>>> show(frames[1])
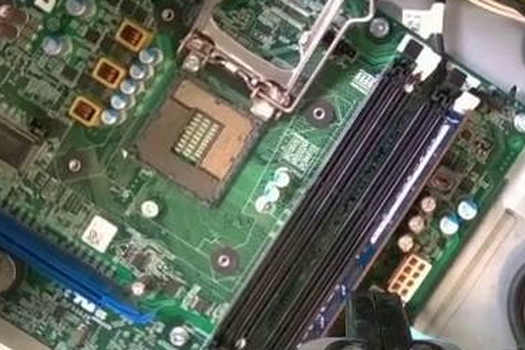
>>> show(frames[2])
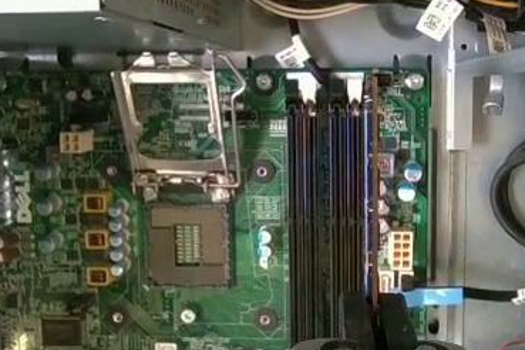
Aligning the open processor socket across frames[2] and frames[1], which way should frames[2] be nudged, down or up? Up.
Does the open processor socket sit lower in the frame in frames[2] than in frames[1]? Yes.
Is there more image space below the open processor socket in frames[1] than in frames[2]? Yes.
